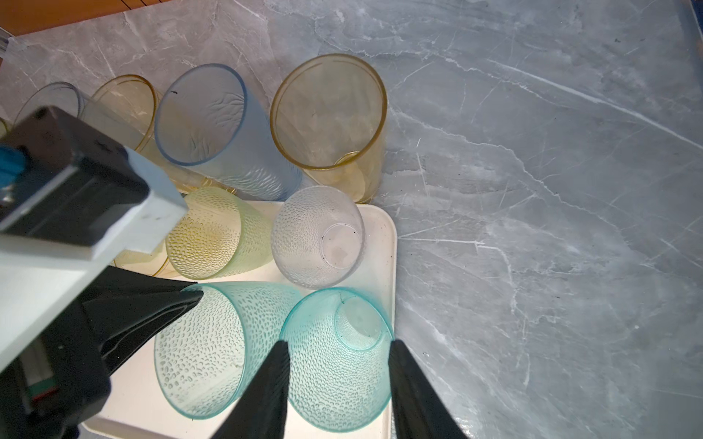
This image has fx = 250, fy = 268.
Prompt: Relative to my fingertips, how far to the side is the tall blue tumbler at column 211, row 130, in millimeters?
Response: left 129 mm

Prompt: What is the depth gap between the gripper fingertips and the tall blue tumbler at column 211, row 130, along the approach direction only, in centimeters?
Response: 19.5 cm

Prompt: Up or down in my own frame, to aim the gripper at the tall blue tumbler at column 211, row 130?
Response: up

